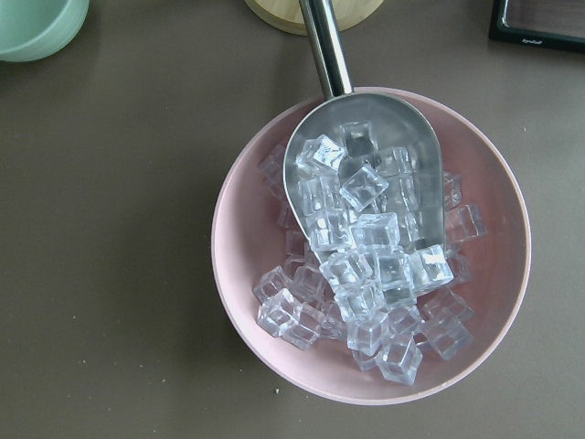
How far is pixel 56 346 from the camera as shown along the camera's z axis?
37.2 centimetres

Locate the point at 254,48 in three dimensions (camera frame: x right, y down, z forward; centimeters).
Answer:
(-3.5, -15.2, 37.9)

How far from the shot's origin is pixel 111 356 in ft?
1.208

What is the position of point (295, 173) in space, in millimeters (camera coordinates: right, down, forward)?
(1, -29, 273)

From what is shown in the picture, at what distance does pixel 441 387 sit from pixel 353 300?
0.073 metres

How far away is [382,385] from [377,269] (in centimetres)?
7.8

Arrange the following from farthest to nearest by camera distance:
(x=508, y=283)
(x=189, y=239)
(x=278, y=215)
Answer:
(x=189, y=239), (x=278, y=215), (x=508, y=283)

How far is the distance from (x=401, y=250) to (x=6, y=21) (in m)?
0.408

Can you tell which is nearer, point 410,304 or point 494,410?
point 410,304

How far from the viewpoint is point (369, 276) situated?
0.265m

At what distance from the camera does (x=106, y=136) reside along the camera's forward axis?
38.3cm

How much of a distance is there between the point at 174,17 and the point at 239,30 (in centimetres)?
6.2

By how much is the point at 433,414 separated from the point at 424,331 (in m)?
0.109

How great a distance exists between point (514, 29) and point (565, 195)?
14.4 cm

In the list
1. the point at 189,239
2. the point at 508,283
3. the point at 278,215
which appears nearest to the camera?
the point at 508,283

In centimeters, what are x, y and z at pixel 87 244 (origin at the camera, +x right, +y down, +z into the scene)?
(-18.4, 2.4, 37.7)

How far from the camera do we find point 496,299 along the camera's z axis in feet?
0.909

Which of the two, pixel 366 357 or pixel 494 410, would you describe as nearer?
pixel 366 357

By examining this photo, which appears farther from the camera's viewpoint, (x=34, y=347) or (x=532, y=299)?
(x=34, y=347)

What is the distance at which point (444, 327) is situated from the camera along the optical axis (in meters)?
0.282

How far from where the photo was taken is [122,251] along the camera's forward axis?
374 mm

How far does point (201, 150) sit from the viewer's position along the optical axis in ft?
1.233

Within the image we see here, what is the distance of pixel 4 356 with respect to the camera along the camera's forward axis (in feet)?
1.229
